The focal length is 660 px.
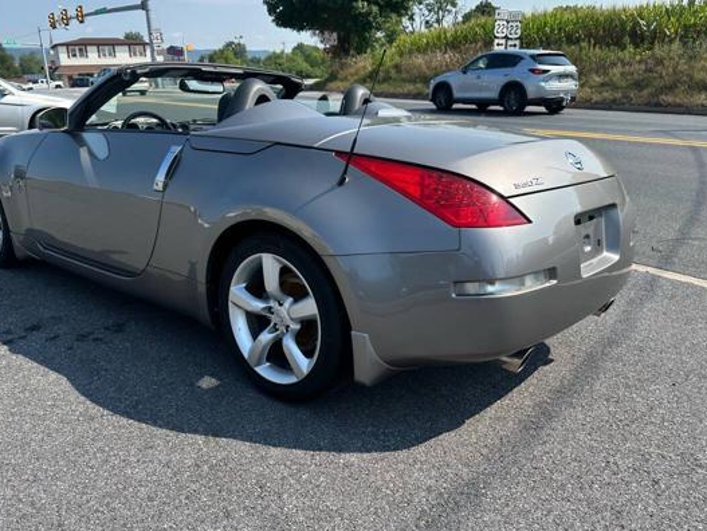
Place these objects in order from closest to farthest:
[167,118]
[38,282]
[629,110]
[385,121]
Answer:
[385,121] → [167,118] → [38,282] → [629,110]

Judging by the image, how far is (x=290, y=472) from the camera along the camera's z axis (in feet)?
7.68

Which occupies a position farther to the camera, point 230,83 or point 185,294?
point 230,83

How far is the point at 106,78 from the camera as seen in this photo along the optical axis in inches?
141

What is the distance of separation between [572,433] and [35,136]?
350 centimetres

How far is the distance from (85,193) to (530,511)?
2697 mm

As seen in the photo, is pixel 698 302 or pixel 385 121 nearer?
pixel 385 121

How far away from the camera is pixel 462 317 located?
7.55ft

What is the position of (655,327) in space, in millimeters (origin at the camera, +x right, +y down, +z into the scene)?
(1624, 337, 3617)

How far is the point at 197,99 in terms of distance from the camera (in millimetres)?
3644

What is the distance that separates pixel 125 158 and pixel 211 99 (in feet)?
1.93

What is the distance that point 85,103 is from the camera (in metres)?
3.67

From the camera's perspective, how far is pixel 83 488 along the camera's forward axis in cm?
223

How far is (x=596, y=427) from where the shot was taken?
264 cm

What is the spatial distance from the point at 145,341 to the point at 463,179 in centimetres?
198

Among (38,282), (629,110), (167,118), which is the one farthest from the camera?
(629,110)

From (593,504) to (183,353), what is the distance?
79.6 inches

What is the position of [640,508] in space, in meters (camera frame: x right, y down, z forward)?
(0.93, 0.79, 2.16)

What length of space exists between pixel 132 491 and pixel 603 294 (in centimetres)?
197

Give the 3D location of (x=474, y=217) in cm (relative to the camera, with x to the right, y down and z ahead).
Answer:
(41, -16, 228)

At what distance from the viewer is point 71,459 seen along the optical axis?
2401 millimetres

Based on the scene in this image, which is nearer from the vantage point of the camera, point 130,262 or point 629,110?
point 130,262

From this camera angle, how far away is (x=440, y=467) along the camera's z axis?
7.79ft
